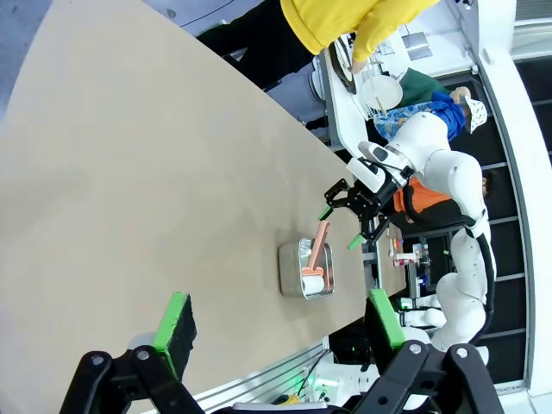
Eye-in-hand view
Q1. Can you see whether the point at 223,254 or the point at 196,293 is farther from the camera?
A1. point at 223,254

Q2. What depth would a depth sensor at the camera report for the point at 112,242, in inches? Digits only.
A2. 12.8

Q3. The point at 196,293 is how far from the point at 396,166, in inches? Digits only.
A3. 17.5

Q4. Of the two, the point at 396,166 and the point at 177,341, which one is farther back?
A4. point at 396,166

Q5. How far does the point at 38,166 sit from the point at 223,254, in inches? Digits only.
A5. 12.2

